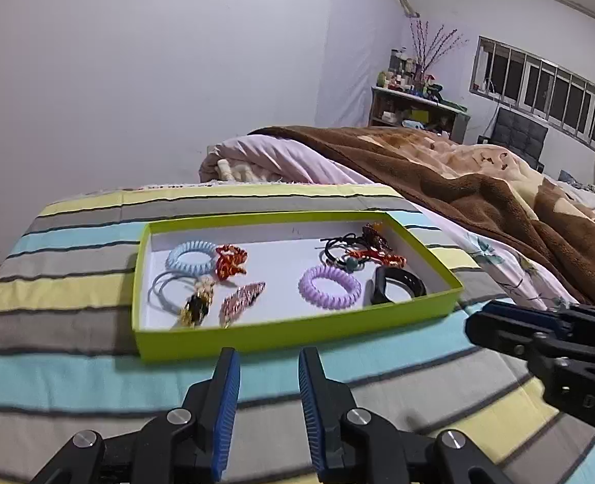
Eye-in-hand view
Query: Depth-wise, the surface at (296, 479) or the striped bedspread at (71, 367): which comes first?
Result: surface at (296, 479)
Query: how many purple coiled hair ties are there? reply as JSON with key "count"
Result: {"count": 1}
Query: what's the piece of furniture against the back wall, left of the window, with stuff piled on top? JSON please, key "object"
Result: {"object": "shelf cabinet"}
Query: Estimate depth: the surface at (476, 56). Give it in cm. Digits only.
Result: 198.9
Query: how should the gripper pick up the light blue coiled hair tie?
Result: Pinch it gently across the coil and lift straight up so it doesn't snag on the red tie beside it.
Query: Range to the surface at (301, 322) (cm)? Digits only.
Result: 20.9
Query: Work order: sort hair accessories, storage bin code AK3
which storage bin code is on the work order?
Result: AK3
Query: closer one? the surface at (479, 149) / the surface at (486, 205)
Result: surface at (486, 205)
